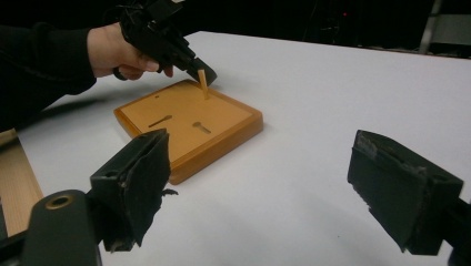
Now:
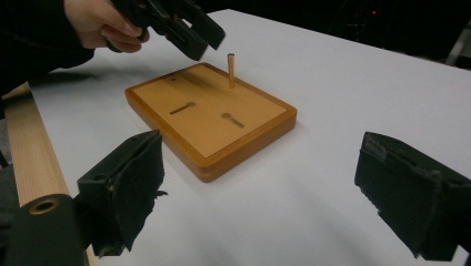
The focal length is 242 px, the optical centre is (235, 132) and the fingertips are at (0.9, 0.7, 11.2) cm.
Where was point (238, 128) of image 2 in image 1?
[205, 134]
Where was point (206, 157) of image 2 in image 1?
[172, 162]
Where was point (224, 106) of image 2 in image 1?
[197, 116]
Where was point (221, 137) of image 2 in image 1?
[189, 143]
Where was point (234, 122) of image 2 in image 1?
[203, 129]
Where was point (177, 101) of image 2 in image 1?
[156, 115]
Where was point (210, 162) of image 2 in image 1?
[174, 166]
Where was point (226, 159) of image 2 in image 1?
[189, 162]
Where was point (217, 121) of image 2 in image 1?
[188, 130]
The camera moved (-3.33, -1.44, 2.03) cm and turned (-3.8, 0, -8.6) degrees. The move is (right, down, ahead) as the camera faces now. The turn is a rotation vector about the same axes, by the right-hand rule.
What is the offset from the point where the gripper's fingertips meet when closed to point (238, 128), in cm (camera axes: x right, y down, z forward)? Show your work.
Match in image 1: (205, 134)
Lens distortion: small
Corrected for the turn = (205, 134) rotated by (3.8, 0, 8.6) degrees = (206, 113)
Parallax in x = 206 - 238 = -32 px
Pixels from centre = 206 - 235 = -29 px
Depth = (focal length · move right - pixels from centre · move ahead) / parallax = (242 · (-3.33) - (-29) · 2.03) / (-32) = (-805.86 - (-58.87)) / (-32) = -746.99 / (-32) = 23.3 cm
Right of the camera = (x - centre x) · depth / focal length = (238 - 235) · 23.3 / 242 = 0.3 cm
Down from the camera = (y - centre y) · depth / focal length = (128 - 132) · 23.3 / 242 = -0.4 cm
Offset = (right, down, depth) - fingertips = (0.3, -0.4, 23.3) - (0.9, 0.7, 11.2) = (-0.6, -1.1, 12.1) cm
If I closed now, would that point be between the fingertips? no
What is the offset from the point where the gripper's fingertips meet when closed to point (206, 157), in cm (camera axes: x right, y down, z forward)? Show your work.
Match in image 1: (172, 162)
Lens distortion: small
Corrected for the turn = (172, 162) rotated by (3.8, 0, 8.6) degrees = (170, 136)
Parallax in x = 170 - 206 = -36 px
Pixels from centre = 170 - 235 = -65 px
Depth = (focal length · move right - pixels from centre · move ahead) / parallax = (242 · (-3.33) - (-65) · 2.03) / (-36) = (-805.86 - (-131.95)) / (-36) = -673.91 / (-36) = 18.7 cm
Right of the camera = (x - centre x) · depth / focal length = (206 - 235) · 18.7 / 242 = -2.2 cm
Down from the camera = (y - centre y) · depth / focal length = (157 - 132) · 18.7 / 242 = 1.9 cm
Offset = (right, down, depth) - fingertips = (-2.2, 1.9, 18.7) - (0.9, 0.7, 11.2) = (-3.1, 1.2, 7.5) cm
If I closed now, would that point be between the fingertips? no
